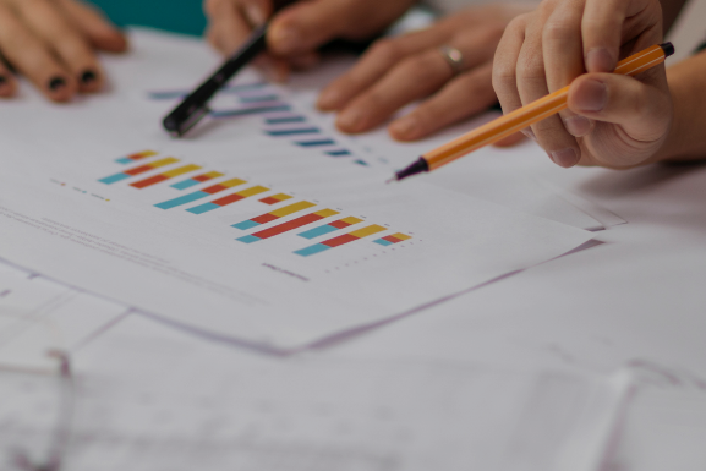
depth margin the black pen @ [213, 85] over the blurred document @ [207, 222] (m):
0.129
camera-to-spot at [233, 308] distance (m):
0.304
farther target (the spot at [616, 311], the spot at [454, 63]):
spot at [454, 63]
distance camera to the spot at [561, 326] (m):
0.302
